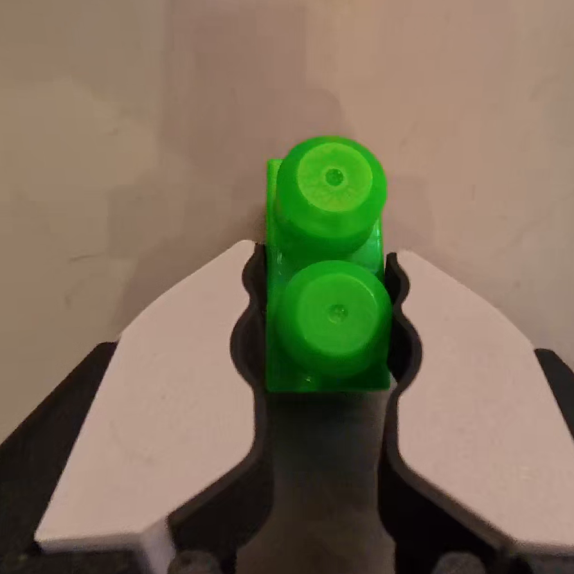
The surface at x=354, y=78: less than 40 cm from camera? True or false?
true
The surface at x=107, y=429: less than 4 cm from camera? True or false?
false
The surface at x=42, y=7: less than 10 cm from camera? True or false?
false
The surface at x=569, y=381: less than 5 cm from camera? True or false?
false
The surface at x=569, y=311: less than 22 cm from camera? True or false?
true
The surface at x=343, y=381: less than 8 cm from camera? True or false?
false
